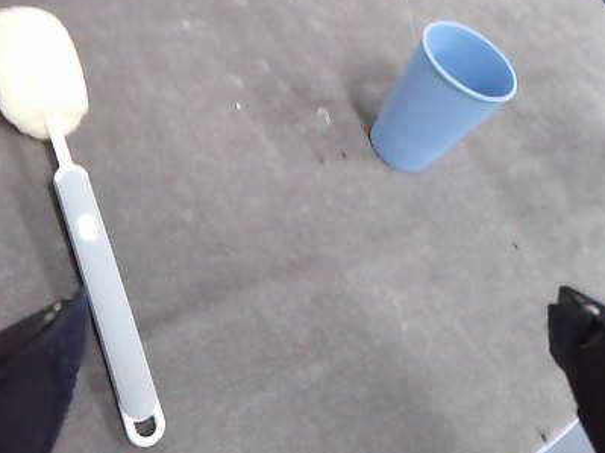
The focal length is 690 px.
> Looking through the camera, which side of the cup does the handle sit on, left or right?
left
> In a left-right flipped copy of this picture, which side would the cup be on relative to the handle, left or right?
left
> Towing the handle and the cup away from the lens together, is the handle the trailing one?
yes
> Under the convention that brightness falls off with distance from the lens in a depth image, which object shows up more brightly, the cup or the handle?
the handle
